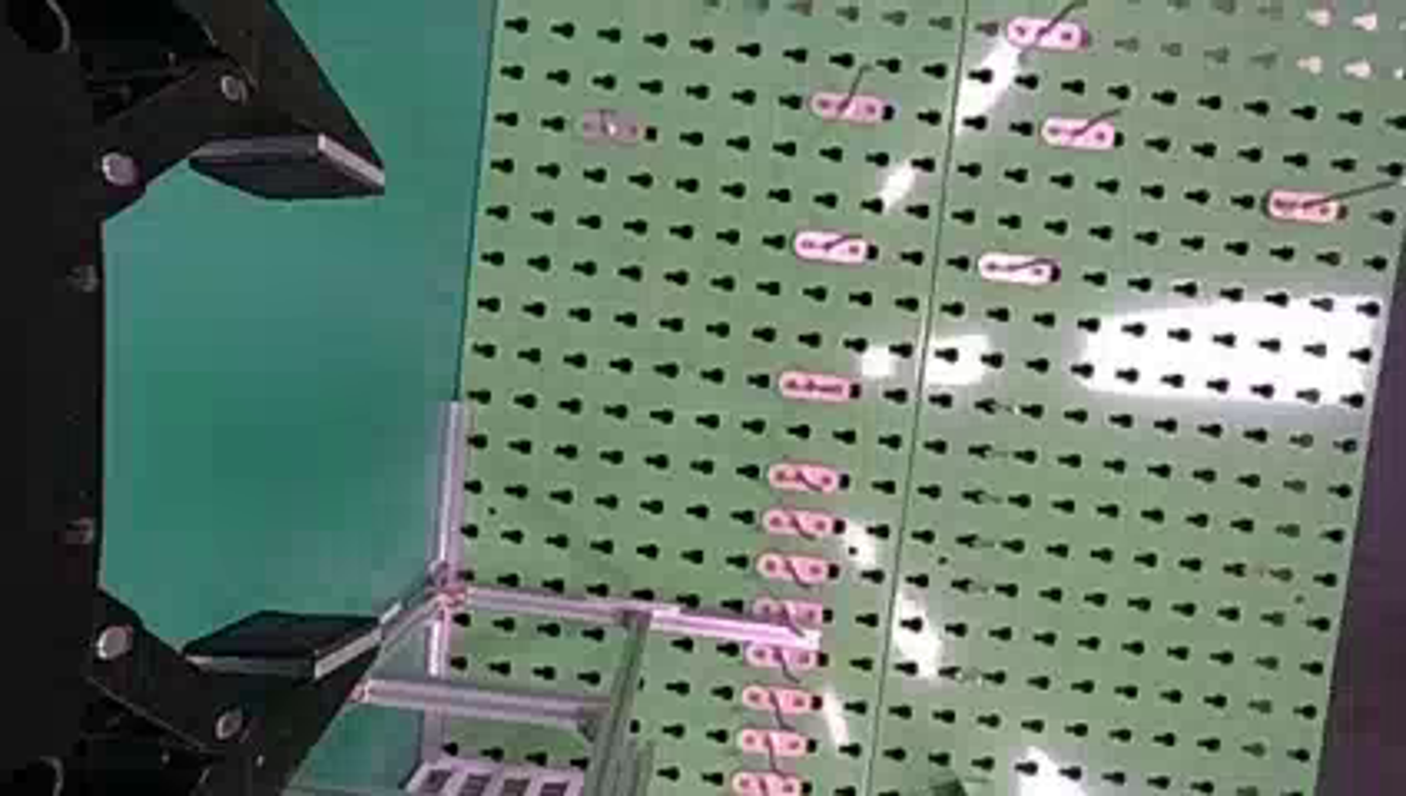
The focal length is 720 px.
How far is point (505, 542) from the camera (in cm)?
78.2
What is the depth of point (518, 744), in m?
0.793
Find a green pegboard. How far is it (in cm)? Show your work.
Position in the image: (1095, 439)
Edge pixels: (469, 398), (1367, 398)
Apparent size = 1367 - 469 = 898 px
Physical size ≈ 98.7 cm
Distance from the camera = focal length · physical size / apparent size = 720 · 98.7 / 898 = 79.1 cm
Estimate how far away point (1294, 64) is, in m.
0.753
